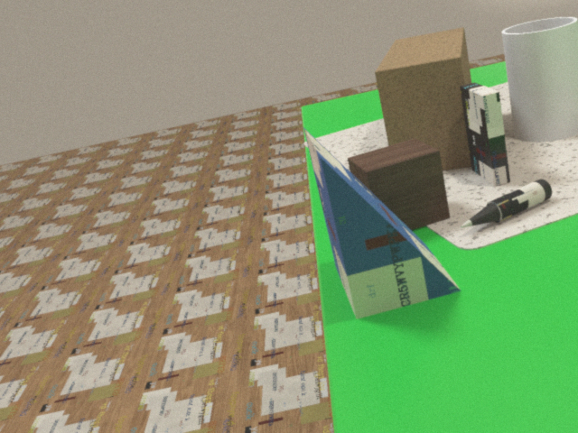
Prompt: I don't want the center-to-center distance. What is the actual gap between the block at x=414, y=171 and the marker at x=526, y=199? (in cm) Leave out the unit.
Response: 3.2

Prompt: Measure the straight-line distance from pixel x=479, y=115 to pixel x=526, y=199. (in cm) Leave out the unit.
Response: 10.2

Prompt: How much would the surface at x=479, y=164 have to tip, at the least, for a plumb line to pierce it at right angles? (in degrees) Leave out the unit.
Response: 90

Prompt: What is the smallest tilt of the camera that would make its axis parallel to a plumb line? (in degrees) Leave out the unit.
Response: 70

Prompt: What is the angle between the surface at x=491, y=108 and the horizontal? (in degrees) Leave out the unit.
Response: 90

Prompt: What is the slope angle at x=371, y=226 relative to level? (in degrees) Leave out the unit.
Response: 90

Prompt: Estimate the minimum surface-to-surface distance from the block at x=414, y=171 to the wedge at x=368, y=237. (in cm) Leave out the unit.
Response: 2.6

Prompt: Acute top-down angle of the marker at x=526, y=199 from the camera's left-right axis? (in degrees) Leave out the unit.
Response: 27

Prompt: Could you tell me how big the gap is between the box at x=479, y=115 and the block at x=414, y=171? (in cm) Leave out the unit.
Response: 6.1

